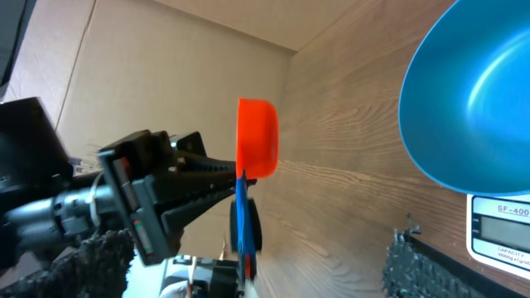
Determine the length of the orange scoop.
~2.2 in.
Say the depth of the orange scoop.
~7.3 in.
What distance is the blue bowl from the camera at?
~10.3 in.
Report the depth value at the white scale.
~9.4 in.
